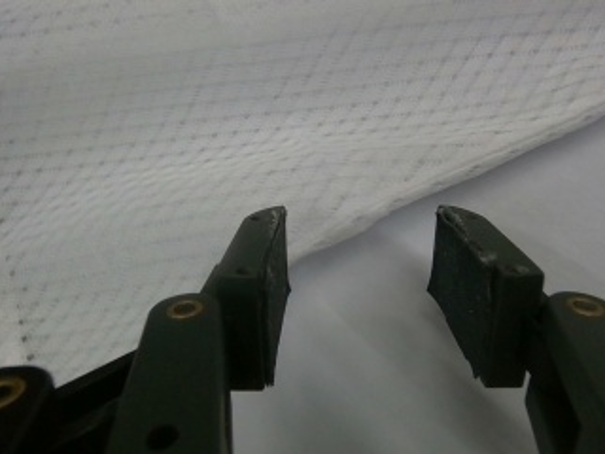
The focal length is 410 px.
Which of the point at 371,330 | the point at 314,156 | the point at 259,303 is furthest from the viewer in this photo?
the point at 314,156

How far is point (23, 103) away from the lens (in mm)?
194

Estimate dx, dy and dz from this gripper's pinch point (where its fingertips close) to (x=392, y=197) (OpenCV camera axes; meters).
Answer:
(0.013, -0.017, 0.030)

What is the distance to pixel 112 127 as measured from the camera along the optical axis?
0.186 metres

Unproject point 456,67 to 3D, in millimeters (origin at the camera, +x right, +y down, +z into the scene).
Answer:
(65, -67, 167)

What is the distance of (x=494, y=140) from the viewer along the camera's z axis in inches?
6.00

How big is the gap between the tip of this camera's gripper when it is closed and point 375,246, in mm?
28

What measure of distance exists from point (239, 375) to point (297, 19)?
0.496 ft

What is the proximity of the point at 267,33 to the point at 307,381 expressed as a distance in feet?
0.461

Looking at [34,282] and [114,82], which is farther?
[114,82]

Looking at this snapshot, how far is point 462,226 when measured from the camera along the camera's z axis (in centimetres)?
8.6

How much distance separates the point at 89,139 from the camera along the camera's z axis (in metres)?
0.187

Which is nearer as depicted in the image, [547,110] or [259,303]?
[259,303]

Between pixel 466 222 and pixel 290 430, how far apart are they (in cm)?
8.2

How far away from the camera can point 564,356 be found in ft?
0.188

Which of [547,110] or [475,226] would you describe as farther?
[547,110]

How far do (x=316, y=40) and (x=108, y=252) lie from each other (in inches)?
4.64

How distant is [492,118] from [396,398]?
0.113 metres

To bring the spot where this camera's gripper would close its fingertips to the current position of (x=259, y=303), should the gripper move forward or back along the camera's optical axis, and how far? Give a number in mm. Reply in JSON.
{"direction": "back", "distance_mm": 37}

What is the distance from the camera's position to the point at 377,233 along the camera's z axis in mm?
137

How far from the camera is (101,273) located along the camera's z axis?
14.9cm

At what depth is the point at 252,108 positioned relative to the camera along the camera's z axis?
17.9cm

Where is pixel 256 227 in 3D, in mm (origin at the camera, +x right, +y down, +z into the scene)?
(-10, 0, 93)

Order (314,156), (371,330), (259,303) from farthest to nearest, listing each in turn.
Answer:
(314,156)
(371,330)
(259,303)

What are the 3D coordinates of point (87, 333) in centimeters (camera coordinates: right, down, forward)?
(-6.7, 3.4, 13.5)

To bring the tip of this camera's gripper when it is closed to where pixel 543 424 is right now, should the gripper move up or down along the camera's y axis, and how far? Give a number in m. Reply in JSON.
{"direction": "down", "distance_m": 0.026}

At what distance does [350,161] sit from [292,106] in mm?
39
